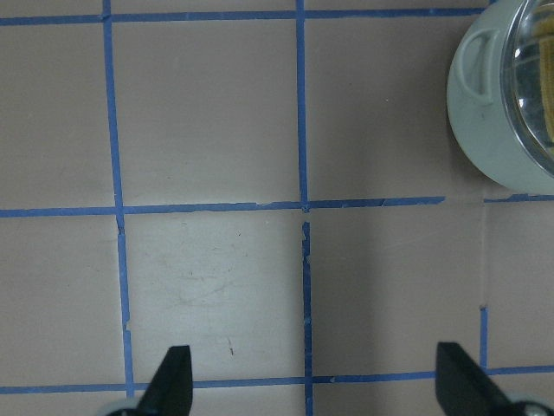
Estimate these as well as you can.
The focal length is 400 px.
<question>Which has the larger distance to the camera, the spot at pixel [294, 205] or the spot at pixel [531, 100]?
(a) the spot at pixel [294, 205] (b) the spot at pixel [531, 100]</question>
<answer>(a) the spot at pixel [294, 205]</answer>
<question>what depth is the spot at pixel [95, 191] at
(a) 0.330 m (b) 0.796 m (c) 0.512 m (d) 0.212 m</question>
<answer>(c) 0.512 m</answer>
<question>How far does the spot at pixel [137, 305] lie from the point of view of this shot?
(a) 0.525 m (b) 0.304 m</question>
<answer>(a) 0.525 m</answer>
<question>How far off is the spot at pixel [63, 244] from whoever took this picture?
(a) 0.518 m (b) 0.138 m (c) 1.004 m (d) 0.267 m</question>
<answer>(a) 0.518 m</answer>
